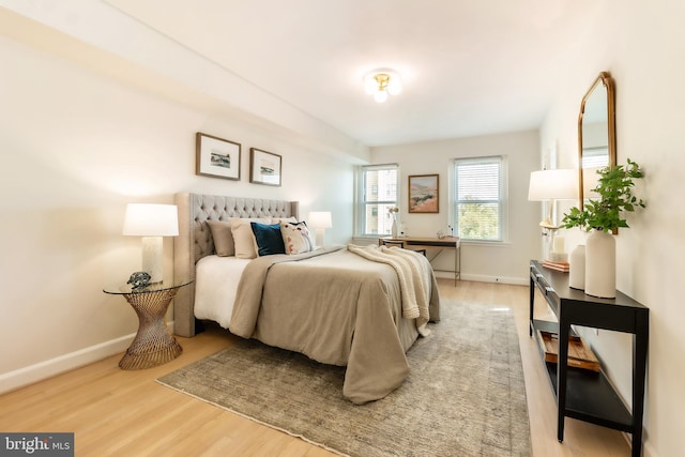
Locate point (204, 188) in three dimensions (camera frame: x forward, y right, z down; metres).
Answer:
(3.31, -1.47, -0.42)

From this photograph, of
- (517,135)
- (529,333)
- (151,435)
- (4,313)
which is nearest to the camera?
(151,435)

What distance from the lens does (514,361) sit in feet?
7.82

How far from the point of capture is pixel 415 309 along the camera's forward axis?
2.40m

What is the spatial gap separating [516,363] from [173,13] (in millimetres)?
3535

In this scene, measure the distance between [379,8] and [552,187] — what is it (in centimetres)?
176

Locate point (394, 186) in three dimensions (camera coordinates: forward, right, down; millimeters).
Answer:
(6023, 1014, -815)

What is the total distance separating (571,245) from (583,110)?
1.10m

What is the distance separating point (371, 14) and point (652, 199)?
1.92 m

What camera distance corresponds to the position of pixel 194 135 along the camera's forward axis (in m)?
3.18

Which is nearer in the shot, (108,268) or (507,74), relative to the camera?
(108,268)

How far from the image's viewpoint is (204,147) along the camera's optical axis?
3.24 meters

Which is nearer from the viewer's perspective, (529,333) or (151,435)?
(151,435)

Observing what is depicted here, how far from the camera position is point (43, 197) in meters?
2.12

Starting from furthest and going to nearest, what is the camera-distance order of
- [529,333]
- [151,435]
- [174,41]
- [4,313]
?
1. [529,333]
2. [174,41]
3. [4,313]
4. [151,435]

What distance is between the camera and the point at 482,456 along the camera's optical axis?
4.69 ft

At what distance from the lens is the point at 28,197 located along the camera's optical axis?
6.73ft

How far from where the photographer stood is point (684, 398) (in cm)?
110

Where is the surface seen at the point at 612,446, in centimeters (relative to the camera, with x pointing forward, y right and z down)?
(150, 131, 106)

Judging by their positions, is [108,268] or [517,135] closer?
[108,268]

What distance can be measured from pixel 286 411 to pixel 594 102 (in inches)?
108

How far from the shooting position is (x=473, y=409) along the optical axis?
1.79 m

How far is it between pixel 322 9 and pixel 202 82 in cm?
128
